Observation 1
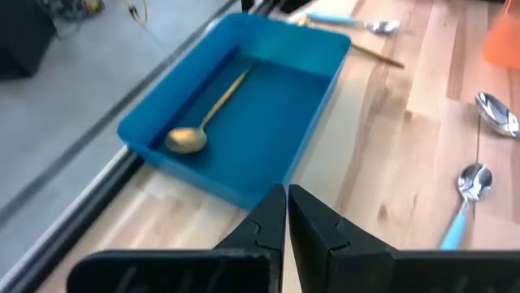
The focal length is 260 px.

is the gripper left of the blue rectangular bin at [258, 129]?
no

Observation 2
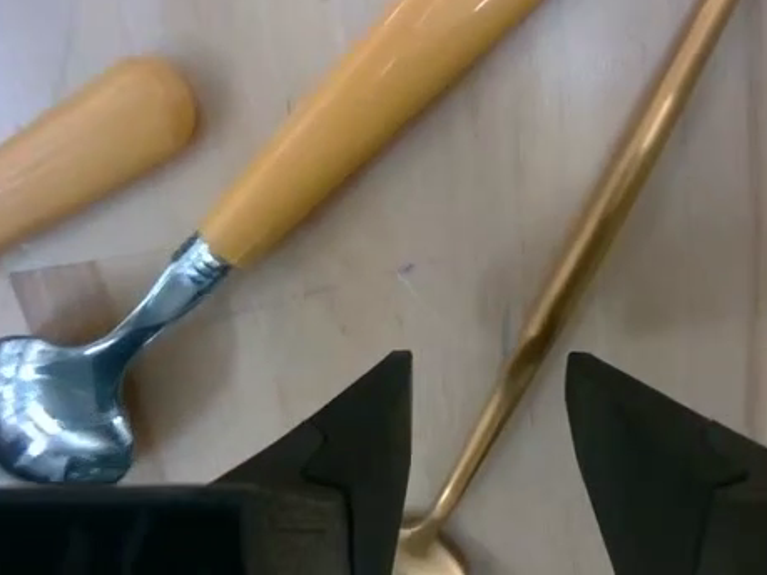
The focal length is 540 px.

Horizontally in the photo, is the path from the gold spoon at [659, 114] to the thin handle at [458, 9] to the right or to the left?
left

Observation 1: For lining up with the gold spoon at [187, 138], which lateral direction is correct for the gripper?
left

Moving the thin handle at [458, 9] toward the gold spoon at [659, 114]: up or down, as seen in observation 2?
down

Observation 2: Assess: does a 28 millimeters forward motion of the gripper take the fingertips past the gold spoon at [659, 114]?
yes

